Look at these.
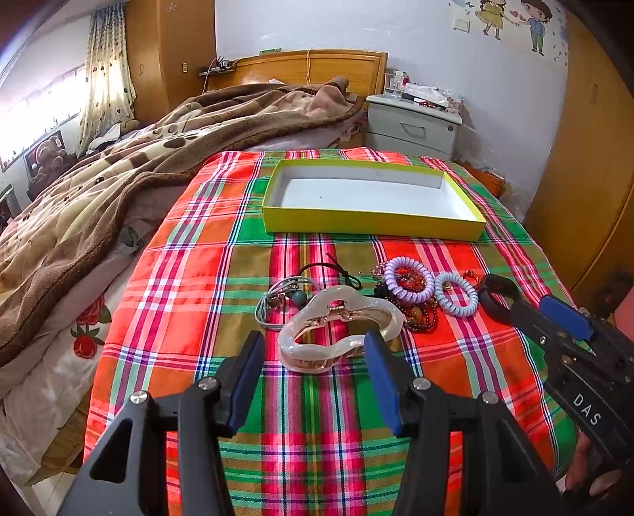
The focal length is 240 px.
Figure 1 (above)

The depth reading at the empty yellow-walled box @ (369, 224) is 260mm.
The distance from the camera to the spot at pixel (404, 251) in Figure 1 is 255mm.
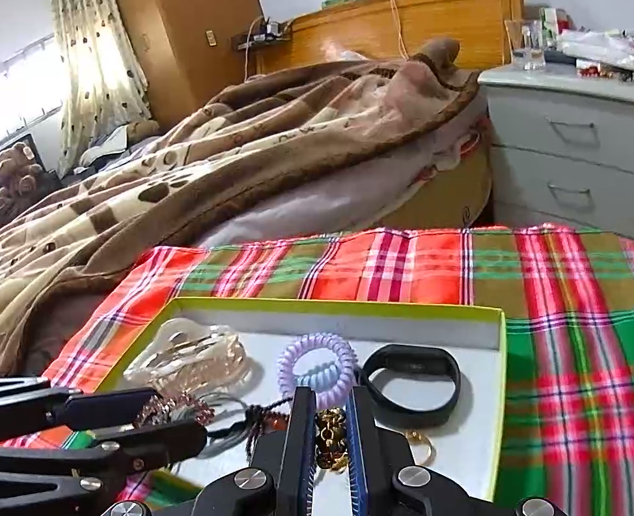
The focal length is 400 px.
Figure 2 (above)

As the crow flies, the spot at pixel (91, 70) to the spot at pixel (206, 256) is 2395mm.
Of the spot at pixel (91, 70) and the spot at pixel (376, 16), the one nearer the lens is the spot at pixel (376, 16).
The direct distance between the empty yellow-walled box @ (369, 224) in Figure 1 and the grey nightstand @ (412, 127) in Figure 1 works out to 831mm.
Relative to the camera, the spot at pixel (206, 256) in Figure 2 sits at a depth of 468mm.
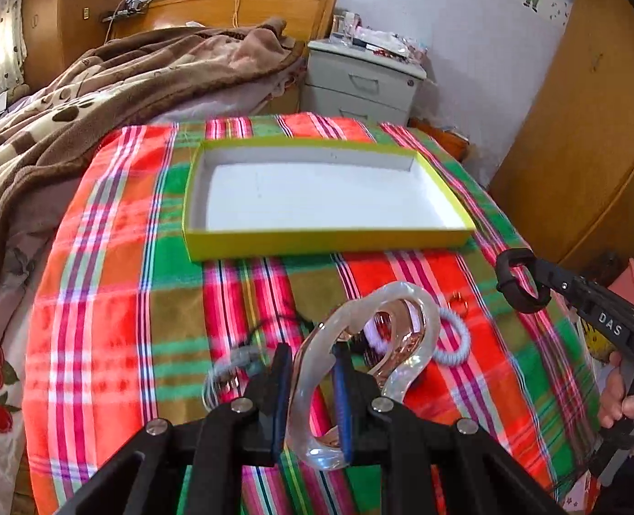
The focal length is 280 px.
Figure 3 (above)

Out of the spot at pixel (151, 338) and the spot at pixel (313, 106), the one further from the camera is the spot at pixel (313, 106).
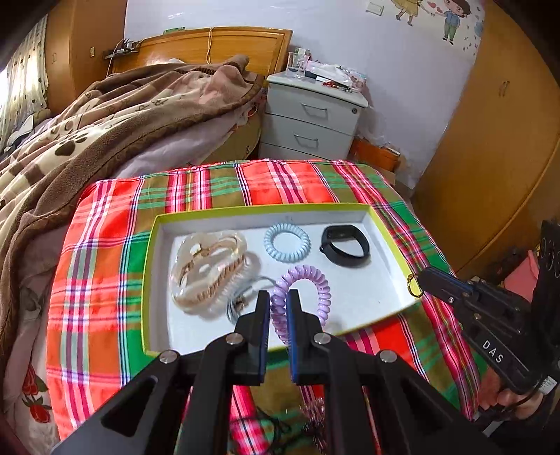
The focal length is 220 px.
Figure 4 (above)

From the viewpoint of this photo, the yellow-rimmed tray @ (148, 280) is 172mm away.
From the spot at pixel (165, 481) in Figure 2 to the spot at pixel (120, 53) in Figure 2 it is 2660mm.
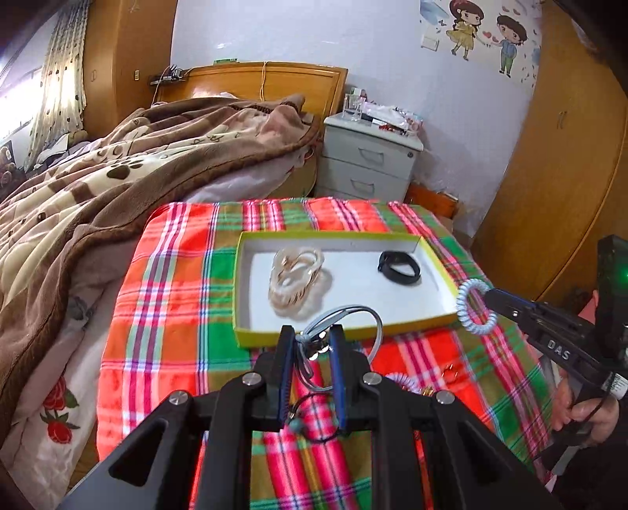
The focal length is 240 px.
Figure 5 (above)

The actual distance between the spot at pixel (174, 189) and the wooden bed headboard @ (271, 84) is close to 1094mm.
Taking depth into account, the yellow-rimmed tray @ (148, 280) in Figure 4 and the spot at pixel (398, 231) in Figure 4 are 342mm apart.
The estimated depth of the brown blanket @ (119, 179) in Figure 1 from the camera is 522mm.
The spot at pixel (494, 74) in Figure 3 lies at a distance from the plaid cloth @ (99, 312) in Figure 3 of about 1587mm.
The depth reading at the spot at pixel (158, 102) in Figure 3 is 429mm.
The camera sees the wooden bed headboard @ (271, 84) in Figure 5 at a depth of 1074mm.
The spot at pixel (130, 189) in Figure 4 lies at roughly 268mm from the camera.
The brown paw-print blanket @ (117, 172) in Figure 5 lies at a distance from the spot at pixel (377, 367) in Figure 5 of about 827mm.
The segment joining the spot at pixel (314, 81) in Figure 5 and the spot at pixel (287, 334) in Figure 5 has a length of 1372mm.
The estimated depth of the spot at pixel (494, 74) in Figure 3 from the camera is 937mm.
